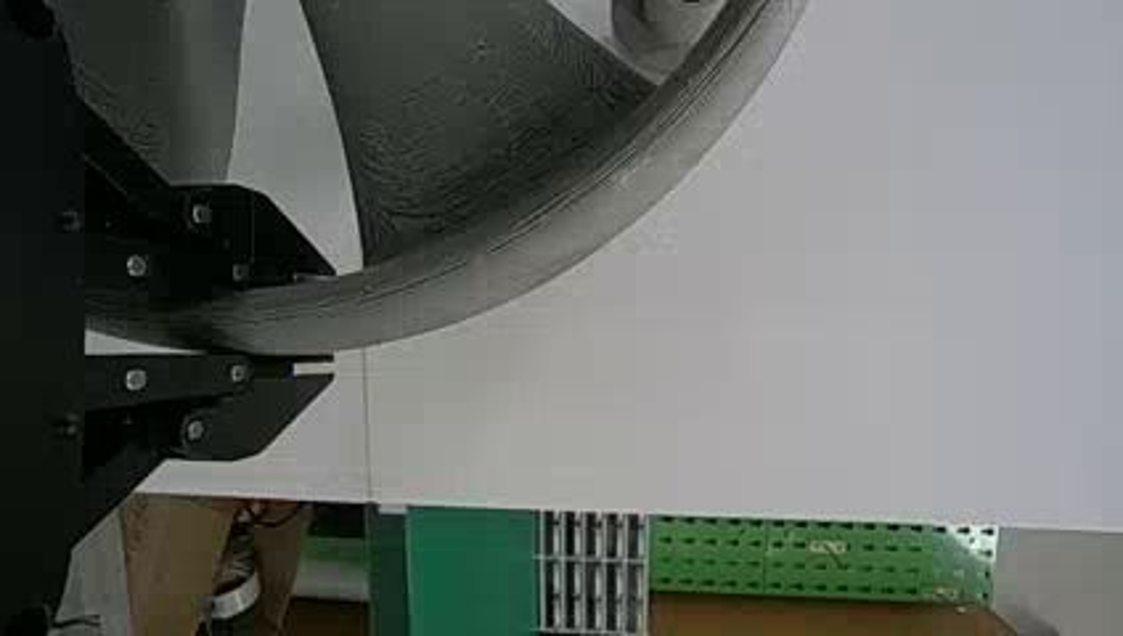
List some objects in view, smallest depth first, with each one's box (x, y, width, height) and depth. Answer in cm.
brown cardboard box: [122, 496, 188, 140], 77.5 cm
white metal grid: [535, 511, 114, 125], 114.1 cm
green perforated panel: [652, 517, 347, 85], 128.3 cm

